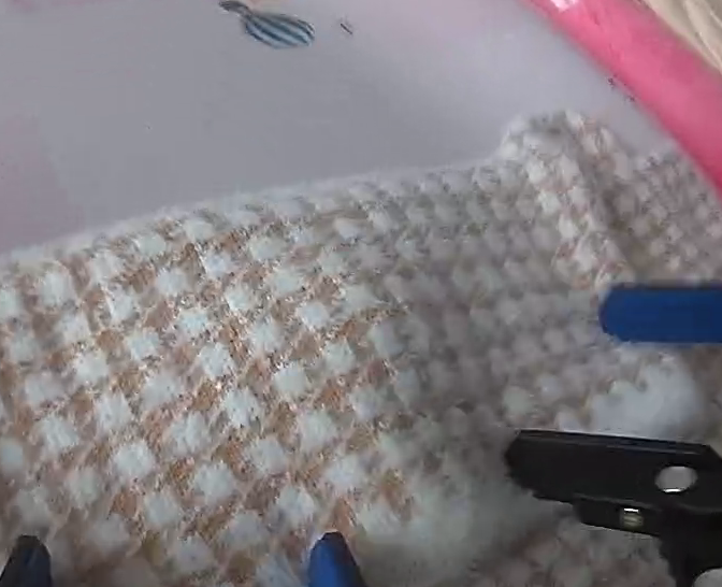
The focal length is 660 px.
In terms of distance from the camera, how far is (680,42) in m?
0.441

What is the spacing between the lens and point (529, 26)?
15.27 inches

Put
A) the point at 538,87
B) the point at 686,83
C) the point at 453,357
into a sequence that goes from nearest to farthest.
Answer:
the point at 453,357 → the point at 538,87 → the point at 686,83

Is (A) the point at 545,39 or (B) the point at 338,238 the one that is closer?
(B) the point at 338,238

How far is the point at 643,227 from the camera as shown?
252 mm

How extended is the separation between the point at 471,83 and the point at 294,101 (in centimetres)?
10.2

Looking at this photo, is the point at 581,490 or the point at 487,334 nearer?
the point at 581,490

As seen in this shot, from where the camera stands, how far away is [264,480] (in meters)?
0.125

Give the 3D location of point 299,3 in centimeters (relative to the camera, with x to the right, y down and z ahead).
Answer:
(-2.8, -17.4, 37.1)

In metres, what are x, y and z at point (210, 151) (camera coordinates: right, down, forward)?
(-0.057, -0.057, 0.252)

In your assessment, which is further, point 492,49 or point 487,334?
point 492,49

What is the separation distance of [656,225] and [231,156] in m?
0.175

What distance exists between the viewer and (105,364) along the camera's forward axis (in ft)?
0.433

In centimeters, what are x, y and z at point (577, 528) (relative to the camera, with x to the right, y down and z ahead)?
(5.5, 5.3, 14.7)

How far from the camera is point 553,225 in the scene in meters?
0.219

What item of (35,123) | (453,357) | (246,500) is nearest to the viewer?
(246,500)

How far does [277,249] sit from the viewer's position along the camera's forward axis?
158 mm

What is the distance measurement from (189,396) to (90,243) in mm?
49

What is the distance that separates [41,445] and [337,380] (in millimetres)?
64

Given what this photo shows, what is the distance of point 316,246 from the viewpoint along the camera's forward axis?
161mm

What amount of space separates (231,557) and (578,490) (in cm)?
7.2

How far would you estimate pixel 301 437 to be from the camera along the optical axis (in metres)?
0.131

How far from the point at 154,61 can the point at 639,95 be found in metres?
0.304
